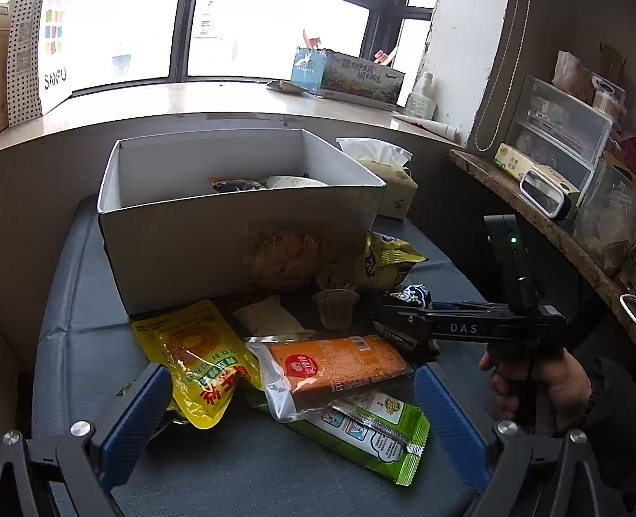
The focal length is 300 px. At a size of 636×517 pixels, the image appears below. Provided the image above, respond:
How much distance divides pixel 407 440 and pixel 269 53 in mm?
1136

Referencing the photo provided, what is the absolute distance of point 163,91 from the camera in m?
0.600

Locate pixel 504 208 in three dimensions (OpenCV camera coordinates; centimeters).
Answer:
(72.9, -20.6, 97.5)

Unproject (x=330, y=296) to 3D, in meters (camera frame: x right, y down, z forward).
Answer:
(0.013, 0.037, 0.288)

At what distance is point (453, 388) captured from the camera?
0.086 metres

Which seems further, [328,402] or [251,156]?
[251,156]

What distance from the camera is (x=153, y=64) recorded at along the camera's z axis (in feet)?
2.322

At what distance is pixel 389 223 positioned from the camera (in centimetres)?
50.7

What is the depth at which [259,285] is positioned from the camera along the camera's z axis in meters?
0.295

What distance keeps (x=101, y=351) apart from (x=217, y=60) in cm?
98.9

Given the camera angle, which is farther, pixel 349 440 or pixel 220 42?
pixel 220 42

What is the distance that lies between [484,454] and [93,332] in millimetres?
309

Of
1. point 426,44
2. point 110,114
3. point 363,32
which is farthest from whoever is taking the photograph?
point 363,32

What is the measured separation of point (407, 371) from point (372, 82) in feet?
2.882

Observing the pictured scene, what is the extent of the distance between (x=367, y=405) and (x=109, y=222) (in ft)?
0.835

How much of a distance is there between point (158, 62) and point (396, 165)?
847mm

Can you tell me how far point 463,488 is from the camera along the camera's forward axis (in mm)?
179

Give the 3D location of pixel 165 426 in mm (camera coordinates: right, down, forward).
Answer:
(-107, 118, 164)

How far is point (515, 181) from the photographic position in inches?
26.43

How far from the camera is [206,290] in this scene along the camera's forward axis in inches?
11.12

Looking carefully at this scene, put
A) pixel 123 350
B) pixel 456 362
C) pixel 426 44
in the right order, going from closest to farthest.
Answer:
pixel 123 350 → pixel 456 362 → pixel 426 44

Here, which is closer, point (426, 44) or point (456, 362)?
point (456, 362)

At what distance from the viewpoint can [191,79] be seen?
0.789 metres
